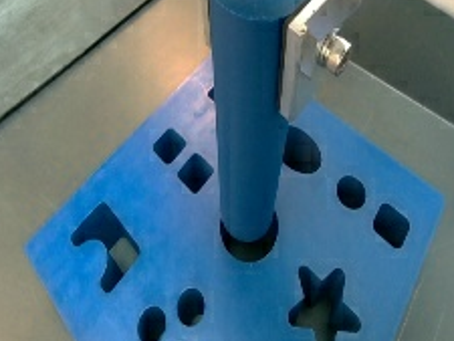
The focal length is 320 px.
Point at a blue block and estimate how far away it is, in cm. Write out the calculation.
Pixel: (138, 267)
Endpoints: (75, 194), (402, 317)
Span in pixels = sqrt((402 - 75)**2 + (317 - 194)**2) = 349 px
Actual span ~ 24.7 cm
Depth = focal length * actual span / span in pixels = 320 * 24.7 / 349 = 22.6 cm
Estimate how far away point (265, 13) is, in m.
0.104
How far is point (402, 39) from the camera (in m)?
0.356
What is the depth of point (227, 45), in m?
0.114
